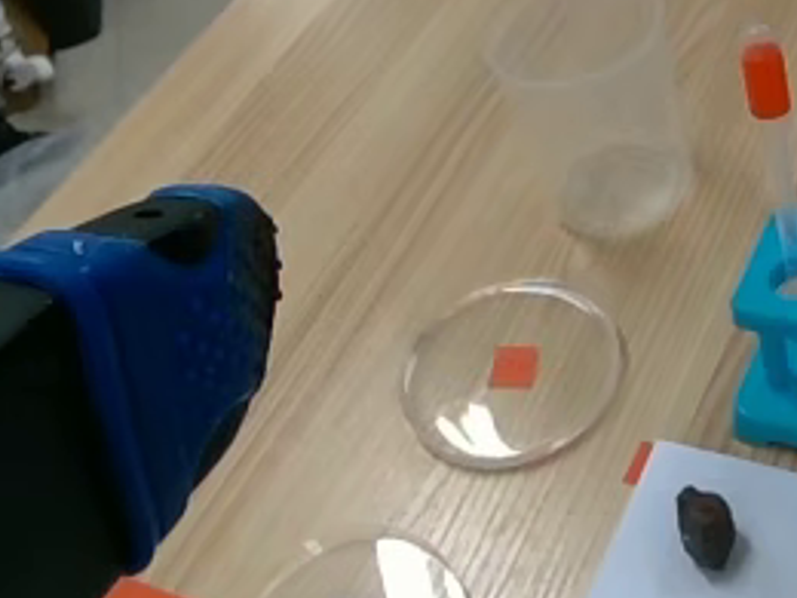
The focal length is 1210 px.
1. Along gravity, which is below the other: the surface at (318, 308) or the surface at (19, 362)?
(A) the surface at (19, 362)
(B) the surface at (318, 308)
(B)
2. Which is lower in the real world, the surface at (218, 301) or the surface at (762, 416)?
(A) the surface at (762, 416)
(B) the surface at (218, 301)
(A)
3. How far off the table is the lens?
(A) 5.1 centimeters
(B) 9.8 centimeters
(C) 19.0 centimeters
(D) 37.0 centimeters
(D)
